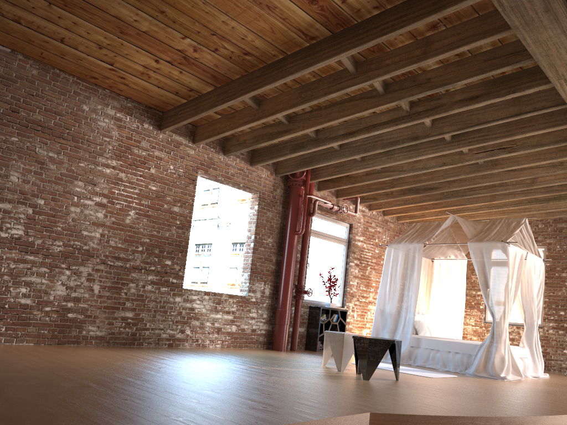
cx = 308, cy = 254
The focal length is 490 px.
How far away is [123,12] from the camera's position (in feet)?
15.9

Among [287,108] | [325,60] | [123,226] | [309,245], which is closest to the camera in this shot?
[325,60]

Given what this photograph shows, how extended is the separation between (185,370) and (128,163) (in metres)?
3.25

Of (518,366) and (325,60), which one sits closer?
(325,60)

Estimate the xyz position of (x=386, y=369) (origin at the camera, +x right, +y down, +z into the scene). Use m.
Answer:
(1.15, 1.67, 7.09)

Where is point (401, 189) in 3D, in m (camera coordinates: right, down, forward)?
(1.86, -1.30, 9.73)

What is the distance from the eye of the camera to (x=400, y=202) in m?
10.4

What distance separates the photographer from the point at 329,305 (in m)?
9.52

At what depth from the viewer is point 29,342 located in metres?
5.79

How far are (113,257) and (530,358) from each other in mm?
6917

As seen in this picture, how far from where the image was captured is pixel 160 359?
566 cm

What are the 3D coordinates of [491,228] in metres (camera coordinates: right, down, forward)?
(3.14, -0.45, 8.34)

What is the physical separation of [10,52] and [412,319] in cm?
688

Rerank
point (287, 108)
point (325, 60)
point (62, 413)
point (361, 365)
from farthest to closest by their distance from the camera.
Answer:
point (287, 108) → point (361, 365) → point (325, 60) → point (62, 413)

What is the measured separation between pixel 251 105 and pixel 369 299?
5742 millimetres

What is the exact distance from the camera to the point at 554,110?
6.25 metres

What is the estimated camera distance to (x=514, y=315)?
35.7 ft

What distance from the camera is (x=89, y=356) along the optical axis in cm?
528

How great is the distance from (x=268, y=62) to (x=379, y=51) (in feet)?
4.15

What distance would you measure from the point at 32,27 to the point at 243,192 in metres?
20.6

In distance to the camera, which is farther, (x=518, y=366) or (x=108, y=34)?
(x=518, y=366)

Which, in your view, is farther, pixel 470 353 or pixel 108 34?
pixel 470 353

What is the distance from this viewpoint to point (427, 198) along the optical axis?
9.98m
